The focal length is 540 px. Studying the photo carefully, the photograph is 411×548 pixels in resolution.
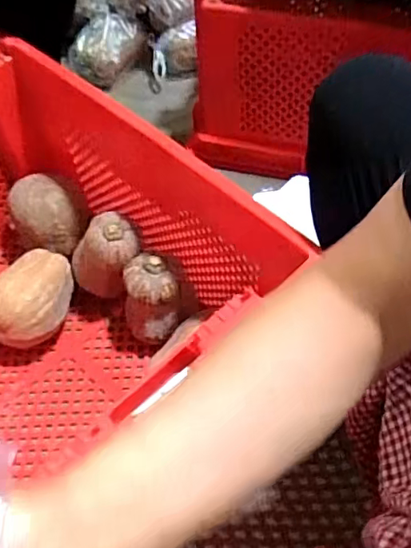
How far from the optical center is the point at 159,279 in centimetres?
74.6

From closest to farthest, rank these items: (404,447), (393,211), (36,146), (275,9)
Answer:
(393,211) → (404,447) → (275,9) → (36,146)

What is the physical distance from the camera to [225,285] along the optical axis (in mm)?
753

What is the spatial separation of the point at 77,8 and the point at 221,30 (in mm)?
469

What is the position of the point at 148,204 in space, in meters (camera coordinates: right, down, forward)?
(-0.081, -0.101, 0.793)

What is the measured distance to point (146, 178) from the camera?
74.7cm

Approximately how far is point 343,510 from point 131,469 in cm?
52.6

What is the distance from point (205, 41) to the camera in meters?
0.884

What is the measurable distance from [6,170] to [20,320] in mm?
295

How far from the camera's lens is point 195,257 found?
0.775 metres

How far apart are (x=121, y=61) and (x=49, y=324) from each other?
2.318 ft

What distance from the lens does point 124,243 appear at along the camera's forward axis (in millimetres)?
773

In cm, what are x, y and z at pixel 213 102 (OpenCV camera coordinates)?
(1.5, -32.0, 100.4)

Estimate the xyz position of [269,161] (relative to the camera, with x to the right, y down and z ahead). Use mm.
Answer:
(123, -214, 1015)

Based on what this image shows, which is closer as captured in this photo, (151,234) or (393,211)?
(393,211)

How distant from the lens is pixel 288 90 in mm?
891

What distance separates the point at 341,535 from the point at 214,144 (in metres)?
0.693

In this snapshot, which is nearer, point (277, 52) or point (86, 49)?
point (277, 52)

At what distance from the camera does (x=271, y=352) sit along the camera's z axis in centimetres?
30.1

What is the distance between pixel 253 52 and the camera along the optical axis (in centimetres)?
85.9

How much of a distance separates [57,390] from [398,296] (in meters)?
0.646

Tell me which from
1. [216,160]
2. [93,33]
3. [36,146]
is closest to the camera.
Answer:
[36,146]

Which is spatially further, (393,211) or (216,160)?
(216,160)
